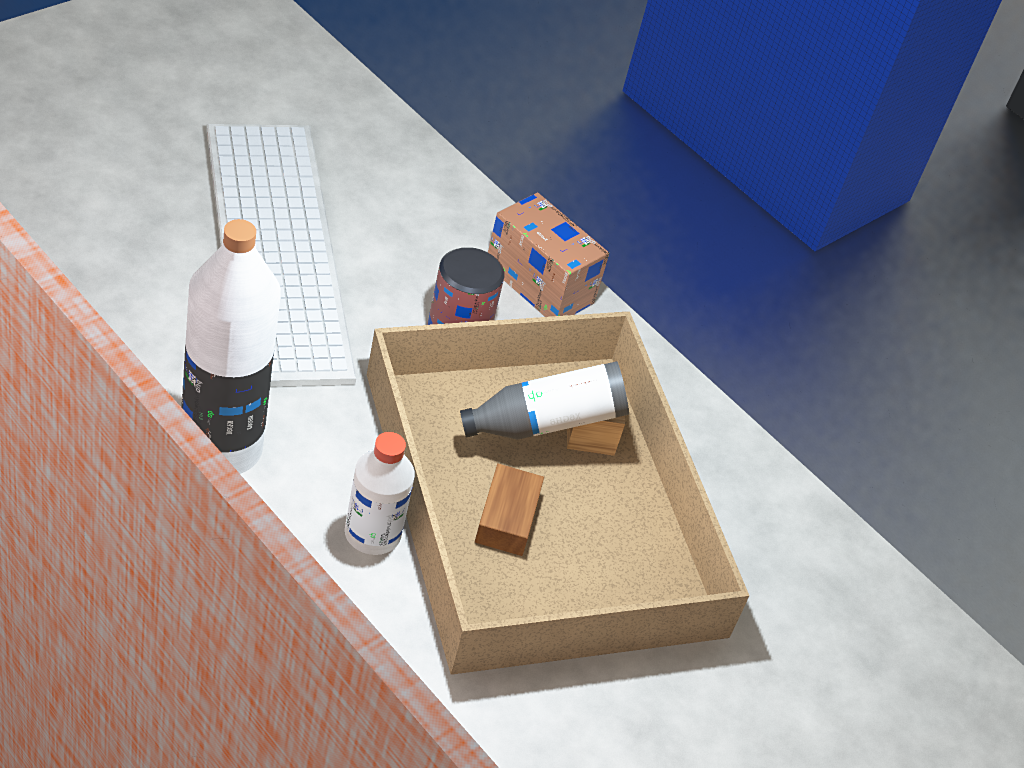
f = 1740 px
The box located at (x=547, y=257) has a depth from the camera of 2.0 metres.
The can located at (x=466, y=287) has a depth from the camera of 1.9 metres.
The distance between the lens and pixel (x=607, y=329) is 2.0 metres.
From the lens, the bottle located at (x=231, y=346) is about 1.7 metres away.
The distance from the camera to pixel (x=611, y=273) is 3.1 metres.
